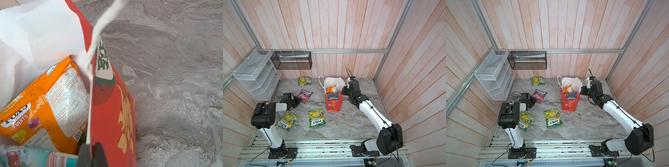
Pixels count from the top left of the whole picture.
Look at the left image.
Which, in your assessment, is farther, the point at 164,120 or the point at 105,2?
the point at 105,2

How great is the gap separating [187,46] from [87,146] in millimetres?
327

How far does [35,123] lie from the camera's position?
0.778ft

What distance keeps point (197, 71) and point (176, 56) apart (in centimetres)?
4.3

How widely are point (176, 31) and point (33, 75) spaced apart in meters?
0.286

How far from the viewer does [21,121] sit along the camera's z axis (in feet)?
0.762

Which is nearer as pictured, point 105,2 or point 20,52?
point 20,52

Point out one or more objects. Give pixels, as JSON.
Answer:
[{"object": "red paper bag", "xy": [114, 114]}]

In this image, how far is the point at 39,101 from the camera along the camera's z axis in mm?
230

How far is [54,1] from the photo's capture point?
5.12 inches

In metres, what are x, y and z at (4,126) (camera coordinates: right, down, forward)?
(-0.132, 0.048, 0.228)

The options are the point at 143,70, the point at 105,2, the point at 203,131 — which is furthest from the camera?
the point at 105,2

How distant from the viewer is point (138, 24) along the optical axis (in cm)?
41.0

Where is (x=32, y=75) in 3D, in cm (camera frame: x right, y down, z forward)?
(-11.0, -1.0, 24.8)

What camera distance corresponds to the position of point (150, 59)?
375 mm

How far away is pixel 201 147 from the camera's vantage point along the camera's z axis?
31.0 cm

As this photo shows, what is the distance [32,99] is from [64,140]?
0.208ft

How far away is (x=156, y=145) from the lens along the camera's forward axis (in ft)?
1.071
